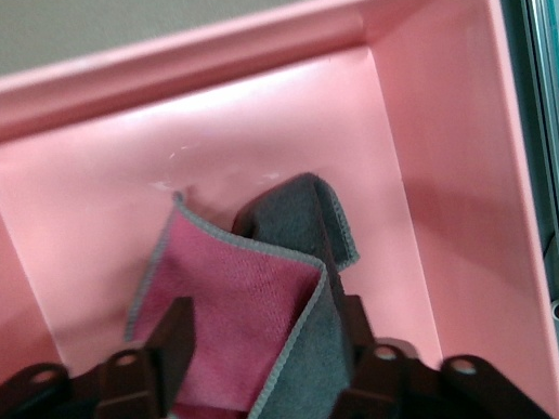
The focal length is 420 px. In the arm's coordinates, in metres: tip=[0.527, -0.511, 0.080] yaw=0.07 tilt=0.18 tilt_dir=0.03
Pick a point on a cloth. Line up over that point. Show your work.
Cloth: pixel (273, 353)
Where the gripper would land: (268, 311)
Error right in the image: about 0.001 m
Error up in the image: about -0.012 m
Image right, in the arm's axes = (cos(yaw), sin(yaw)) = (cos(0.07), sin(0.07)) = (0.998, 0.070)
Image up, in the arm's axes = (-sin(yaw), cos(yaw)) = (-0.070, 0.998)
Move = error right * image right + error up * image up = 0.001 * (0.998, 0.070) + (-0.012) * (-0.070, 0.998) = (0.002, -0.012) m
Goal = tip + move = (0.527, -0.511) + (0.002, -0.012) = (0.529, -0.523) m
Distance to move = sqrt(0.002^2 + (-0.012)^2) = 0.012 m
Lined up already (within 0.02 m)? 0.012 < 0.02, so yes
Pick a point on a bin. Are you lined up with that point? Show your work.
Bin: pixel (374, 88)
Where the gripper would land: (268, 311)
Error right in the image: about 0.077 m
Error up in the image: about 0.091 m
Image right, in the arm's axes = (cos(yaw), sin(yaw)) = (cos(0.07), sin(0.07)) = (0.998, 0.070)
Image up, in the arm's axes = (-sin(yaw), cos(yaw)) = (-0.070, 0.998)
Move = error right * image right + error up * image up = 0.077 * (0.998, 0.070) + 0.091 * (-0.070, 0.998) = (0.070, 0.096) m
Goal = tip + move = (0.527, -0.511) + (0.070, 0.096) = (0.597, -0.415) m
Distance to move = sqrt(0.070^2 + 0.096^2) = 0.119 m
Lined up (within 0.02 m)? 0.119 >= 0.02, so no
